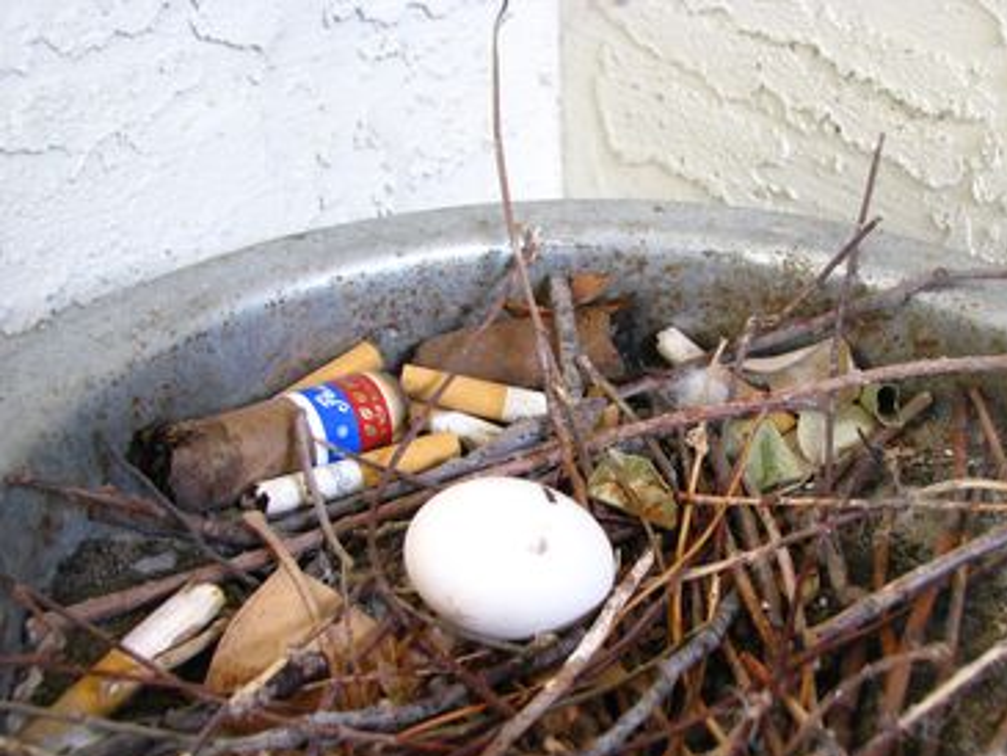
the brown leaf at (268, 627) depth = 35.8 centimeters
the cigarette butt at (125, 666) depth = 35.5 centimeters
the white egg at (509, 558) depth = 34.8 centimeters
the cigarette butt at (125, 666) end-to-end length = 4.4 centimeters
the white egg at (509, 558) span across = 2.9 centimeters
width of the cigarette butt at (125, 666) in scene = 0.9 centimeters
